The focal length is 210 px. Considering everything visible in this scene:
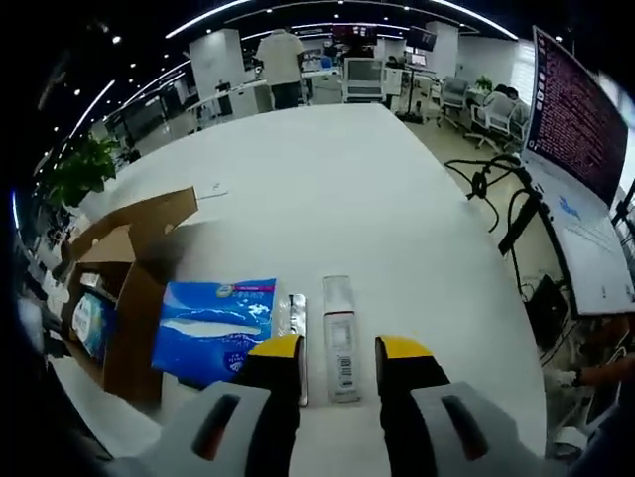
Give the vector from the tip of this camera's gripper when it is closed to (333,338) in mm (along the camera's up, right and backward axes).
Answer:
(-30, -11, -45)

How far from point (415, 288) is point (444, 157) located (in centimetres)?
228.3

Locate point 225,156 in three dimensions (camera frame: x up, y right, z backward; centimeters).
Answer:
(23.8, -29.8, -48.8)

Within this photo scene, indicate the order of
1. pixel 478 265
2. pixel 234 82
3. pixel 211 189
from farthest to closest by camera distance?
pixel 234 82
pixel 211 189
pixel 478 265

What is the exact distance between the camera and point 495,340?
0.170 meters

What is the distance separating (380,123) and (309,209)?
1.472 feet

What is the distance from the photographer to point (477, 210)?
1.008 ft

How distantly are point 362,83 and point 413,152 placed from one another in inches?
79.45

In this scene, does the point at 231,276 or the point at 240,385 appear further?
the point at 231,276

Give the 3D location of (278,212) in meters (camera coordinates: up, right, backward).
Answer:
(0.048, -0.087, -0.320)

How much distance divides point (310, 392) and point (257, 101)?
10.377ft

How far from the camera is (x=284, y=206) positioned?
32.8 cm

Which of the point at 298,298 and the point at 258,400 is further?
the point at 298,298

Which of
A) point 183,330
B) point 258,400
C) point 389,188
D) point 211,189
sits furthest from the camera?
point 211,189

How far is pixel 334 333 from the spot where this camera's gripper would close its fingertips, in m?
0.054

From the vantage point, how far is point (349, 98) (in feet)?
6.344

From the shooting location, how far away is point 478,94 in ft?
6.287

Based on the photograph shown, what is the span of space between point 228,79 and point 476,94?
16.844ft

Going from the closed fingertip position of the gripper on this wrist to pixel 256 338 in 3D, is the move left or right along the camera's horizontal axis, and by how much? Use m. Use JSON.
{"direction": "left", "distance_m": 0.067}

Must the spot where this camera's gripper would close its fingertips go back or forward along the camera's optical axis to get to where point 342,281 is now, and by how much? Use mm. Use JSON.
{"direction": "forward", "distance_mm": 90}

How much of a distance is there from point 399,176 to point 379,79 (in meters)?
2.144

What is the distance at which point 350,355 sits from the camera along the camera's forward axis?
15.9cm

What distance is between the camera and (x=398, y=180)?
1.188 ft

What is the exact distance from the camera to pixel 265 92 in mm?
2299

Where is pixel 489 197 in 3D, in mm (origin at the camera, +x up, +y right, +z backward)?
(433, 1488, -1556)

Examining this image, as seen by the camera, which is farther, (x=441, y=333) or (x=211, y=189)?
(x=211, y=189)

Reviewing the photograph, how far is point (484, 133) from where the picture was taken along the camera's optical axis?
213.1 cm
